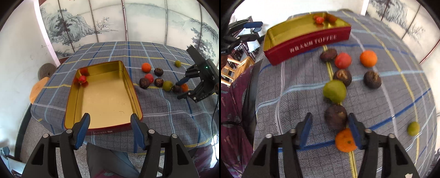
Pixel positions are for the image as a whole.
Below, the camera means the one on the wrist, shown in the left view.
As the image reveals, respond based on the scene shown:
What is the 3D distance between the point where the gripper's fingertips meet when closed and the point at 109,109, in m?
0.101

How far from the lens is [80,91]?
0.293 metres

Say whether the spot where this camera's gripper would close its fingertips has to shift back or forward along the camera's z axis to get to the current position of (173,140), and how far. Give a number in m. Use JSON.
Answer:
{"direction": "back", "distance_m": 0.078}

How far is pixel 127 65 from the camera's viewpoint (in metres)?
0.355

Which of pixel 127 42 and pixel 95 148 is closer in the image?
pixel 95 148

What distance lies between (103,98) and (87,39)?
4.114 ft

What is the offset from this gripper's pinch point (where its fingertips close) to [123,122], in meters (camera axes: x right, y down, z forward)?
(0.036, 0.041, 0.069)

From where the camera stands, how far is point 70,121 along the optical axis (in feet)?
0.637

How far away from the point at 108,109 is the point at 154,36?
1.017 metres

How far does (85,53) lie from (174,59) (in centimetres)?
59.3

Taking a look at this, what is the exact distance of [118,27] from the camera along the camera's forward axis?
0.796 metres

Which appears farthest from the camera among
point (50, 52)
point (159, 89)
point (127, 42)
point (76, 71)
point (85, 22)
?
point (50, 52)

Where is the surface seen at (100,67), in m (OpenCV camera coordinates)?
(-0.037, -0.098, 0.316)

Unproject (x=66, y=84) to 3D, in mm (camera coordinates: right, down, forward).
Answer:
(-187, -37, 330)

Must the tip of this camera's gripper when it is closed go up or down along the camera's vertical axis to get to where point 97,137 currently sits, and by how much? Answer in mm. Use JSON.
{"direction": "down", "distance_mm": 77}

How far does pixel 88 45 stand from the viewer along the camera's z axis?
669 millimetres

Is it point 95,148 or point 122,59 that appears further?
point 122,59

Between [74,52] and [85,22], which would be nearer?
[85,22]

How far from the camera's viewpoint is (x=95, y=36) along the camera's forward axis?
105.1cm

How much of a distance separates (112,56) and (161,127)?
40.5 cm

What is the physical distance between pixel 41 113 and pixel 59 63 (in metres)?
1.724

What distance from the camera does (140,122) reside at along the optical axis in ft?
0.287

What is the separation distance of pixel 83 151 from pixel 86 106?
2.313ft

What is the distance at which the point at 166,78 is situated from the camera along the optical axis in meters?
0.277

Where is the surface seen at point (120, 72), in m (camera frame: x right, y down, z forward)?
(0.041, -0.079, 0.326)

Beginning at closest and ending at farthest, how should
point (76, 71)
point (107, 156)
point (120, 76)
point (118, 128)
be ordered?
point (118, 128)
point (107, 156)
point (120, 76)
point (76, 71)

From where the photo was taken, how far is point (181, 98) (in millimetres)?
189
